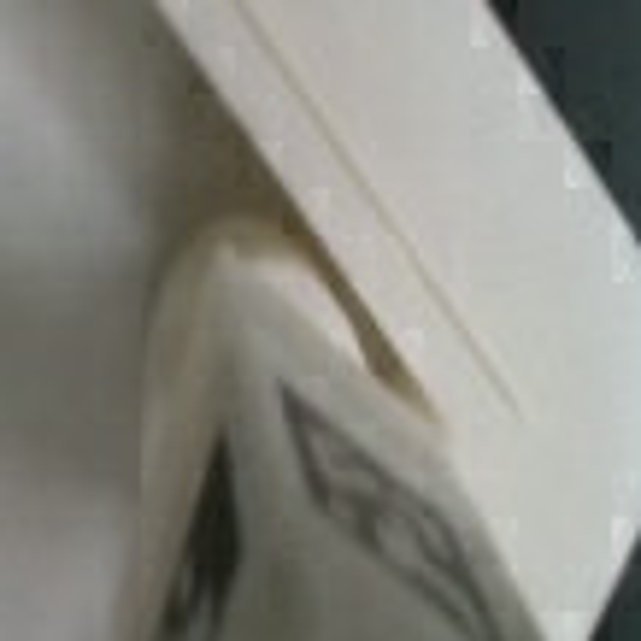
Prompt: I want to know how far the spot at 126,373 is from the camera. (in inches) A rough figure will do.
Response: Roughly 6 inches from the viewpoint.

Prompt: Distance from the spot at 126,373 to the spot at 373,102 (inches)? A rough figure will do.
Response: My estimate is 2 inches.

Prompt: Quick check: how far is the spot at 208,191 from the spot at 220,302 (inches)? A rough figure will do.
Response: It's about 2 inches.

